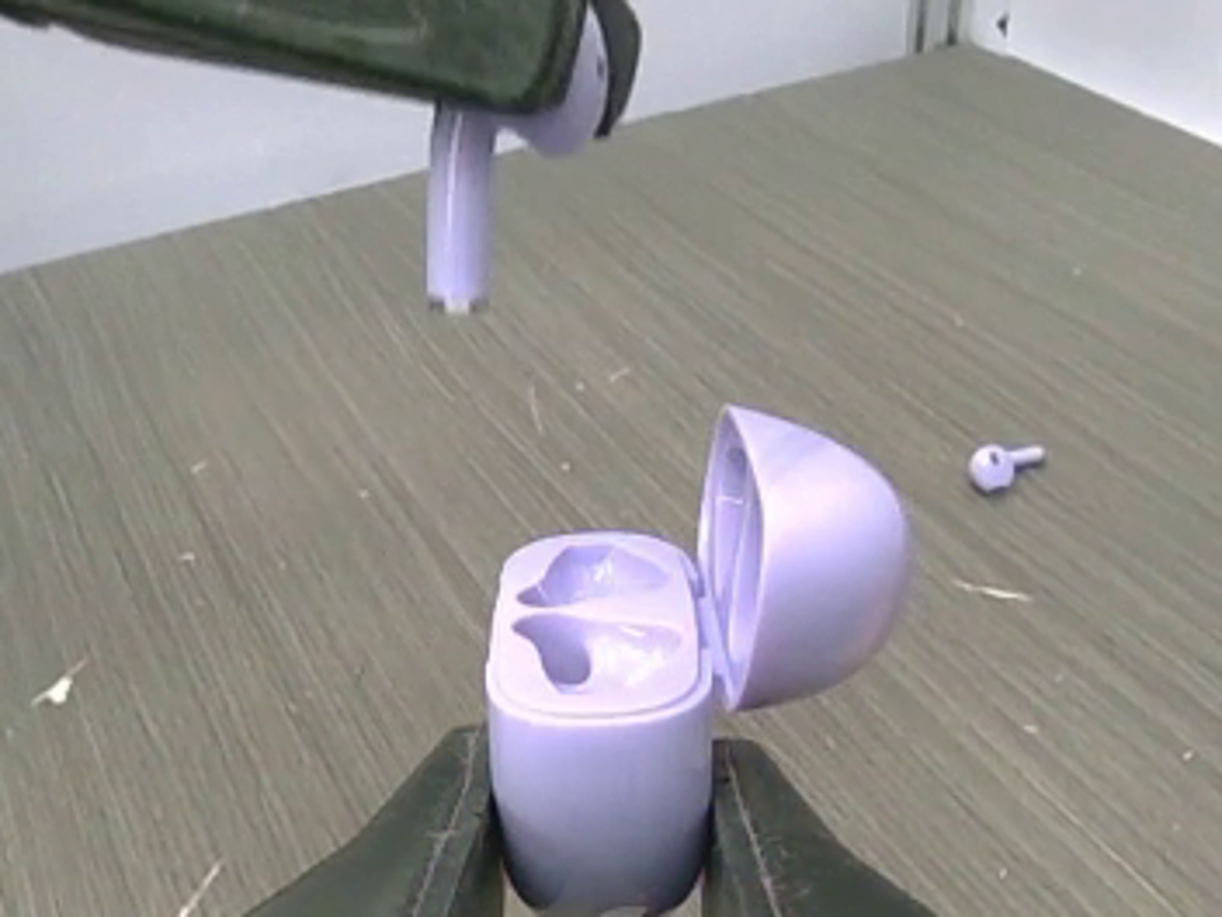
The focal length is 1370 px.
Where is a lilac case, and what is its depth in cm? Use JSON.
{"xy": [623, 644], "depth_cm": 12.5}
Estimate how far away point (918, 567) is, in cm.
44.1
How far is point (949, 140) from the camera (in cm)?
71.2
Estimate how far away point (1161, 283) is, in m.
0.581
